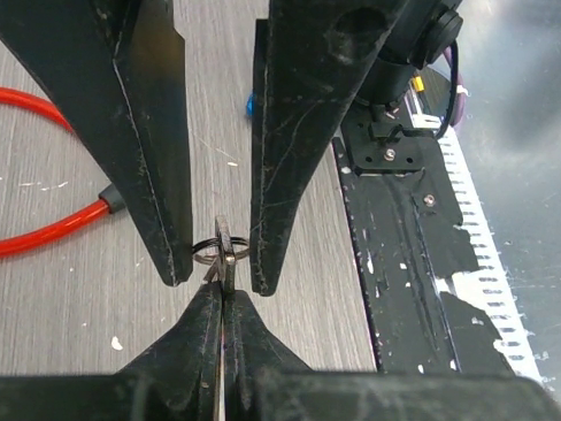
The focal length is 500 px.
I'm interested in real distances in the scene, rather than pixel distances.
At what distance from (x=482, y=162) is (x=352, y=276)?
192 mm

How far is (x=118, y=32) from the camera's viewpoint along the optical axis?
7.7cm

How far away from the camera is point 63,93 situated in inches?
3.16

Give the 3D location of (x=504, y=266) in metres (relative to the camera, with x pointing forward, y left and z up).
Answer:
(0.445, -0.191, -0.049)

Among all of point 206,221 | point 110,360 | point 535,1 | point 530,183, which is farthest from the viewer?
point 535,1

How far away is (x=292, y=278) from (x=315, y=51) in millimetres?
331

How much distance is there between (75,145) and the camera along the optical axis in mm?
416

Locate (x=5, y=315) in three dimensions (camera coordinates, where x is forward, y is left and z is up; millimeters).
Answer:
(331, 196, -75)

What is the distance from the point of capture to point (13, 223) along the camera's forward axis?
0.368m

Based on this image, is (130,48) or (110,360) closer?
(130,48)

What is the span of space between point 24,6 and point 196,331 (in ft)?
0.219

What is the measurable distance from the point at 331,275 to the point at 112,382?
380 millimetres

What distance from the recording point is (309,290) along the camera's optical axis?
1.299ft

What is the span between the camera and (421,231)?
0.445 meters

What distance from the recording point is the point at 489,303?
423 mm

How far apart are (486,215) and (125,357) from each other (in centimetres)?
33.8

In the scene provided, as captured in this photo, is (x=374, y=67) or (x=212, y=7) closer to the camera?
(x=374, y=67)

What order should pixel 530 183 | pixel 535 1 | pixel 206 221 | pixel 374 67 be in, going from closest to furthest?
pixel 206 221 < pixel 374 67 < pixel 530 183 < pixel 535 1

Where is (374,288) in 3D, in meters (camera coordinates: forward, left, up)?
(0.409, -0.075, -0.063)

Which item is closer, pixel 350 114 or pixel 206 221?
pixel 206 221

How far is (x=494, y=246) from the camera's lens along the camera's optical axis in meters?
0.454

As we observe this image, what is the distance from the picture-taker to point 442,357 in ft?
1.280

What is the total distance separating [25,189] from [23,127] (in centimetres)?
6.5
